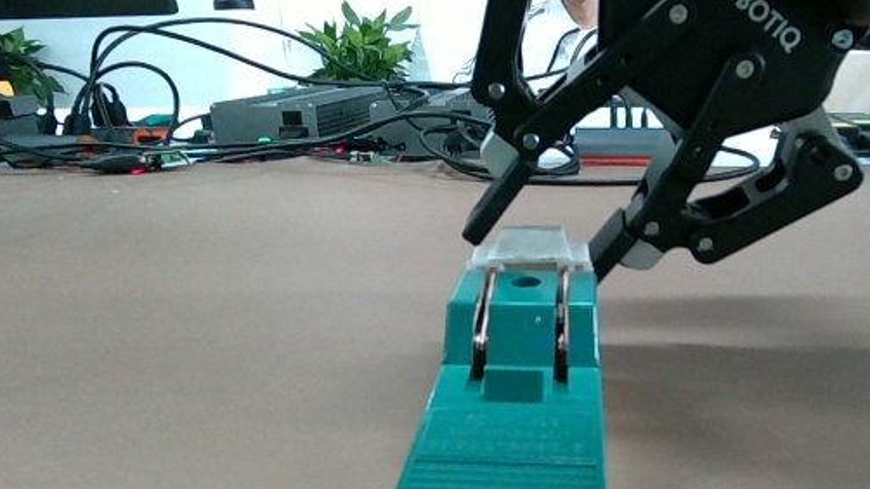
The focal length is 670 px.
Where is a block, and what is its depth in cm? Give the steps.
Position in the image: (501, 463)
Edges: (409, 450), (603, 450)
Size in the image = 603 − 409 = 194 px
Physical size ≈ 4.3 cm
Depth = focal length × physical size ÷ size in the image = 670 × 4.3 ÷ 194 = 14.9 cm
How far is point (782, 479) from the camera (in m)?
0.184
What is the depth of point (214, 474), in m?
0.191
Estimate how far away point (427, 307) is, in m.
0.305
